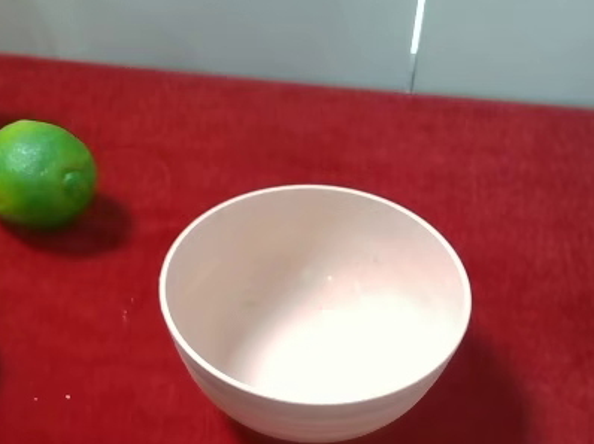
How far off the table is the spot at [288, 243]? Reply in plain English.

The spot at [288, 243] is 4.2 centimeters above the table.

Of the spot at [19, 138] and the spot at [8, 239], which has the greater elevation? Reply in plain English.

Of the spot at [19, 138] and the spot at [8, 239], the spot at [19, 138] is higher.

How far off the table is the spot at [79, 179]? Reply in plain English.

Measured up from the table, the spot at [79, 179] is at 4.2 centimeters.

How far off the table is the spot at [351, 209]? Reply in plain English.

The spot at [351, 209] is 6.3 centimeters above the table.

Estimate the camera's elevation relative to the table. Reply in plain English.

The camera is 37.5 centimeters above the table.

